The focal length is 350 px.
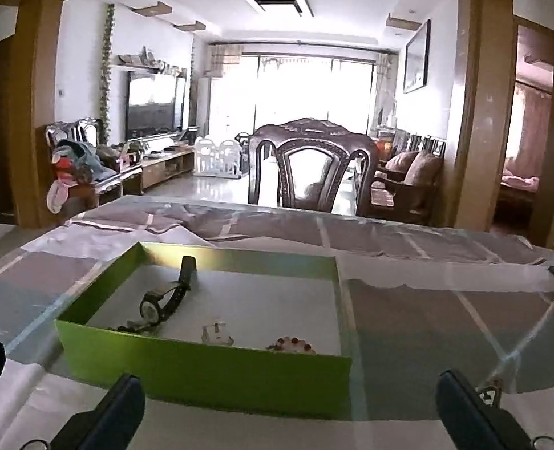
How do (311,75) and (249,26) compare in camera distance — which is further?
(311,75)

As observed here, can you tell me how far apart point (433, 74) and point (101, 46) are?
3.664 meters

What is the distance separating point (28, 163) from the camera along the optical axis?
2.685 meters

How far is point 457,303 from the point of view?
492mm

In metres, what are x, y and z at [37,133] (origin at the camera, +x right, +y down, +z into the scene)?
(-2.234, -0.939, 2.670)

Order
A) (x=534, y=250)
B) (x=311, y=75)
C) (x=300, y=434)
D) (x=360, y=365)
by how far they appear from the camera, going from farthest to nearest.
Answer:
(x=311, y=75), (x=534, y=250), (x=360, y=365), (x=300, y=434)

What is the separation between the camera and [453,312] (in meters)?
0.467

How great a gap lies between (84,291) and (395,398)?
34.0 centimetres

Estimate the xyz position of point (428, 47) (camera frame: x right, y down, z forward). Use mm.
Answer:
(1647, -2062, 3323)

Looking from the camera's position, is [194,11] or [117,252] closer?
[117,252]

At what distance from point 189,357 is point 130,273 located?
0.720 ft

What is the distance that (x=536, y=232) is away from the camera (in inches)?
107.53

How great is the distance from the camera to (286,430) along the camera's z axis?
0.264 m

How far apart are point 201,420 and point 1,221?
4042 mm

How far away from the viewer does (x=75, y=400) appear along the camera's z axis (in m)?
0.268

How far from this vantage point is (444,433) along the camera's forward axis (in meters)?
0.254

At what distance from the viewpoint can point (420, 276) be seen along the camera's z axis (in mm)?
553

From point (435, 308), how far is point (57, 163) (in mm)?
3227

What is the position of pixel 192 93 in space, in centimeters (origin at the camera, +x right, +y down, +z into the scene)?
(-146.5, -231.4, 571.4)

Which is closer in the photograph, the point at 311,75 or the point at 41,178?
the point at 41,178

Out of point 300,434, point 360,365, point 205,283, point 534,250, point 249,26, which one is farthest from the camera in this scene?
point 249,26

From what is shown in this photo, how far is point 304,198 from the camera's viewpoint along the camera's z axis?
3.965ft

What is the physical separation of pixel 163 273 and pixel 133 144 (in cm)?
387.0
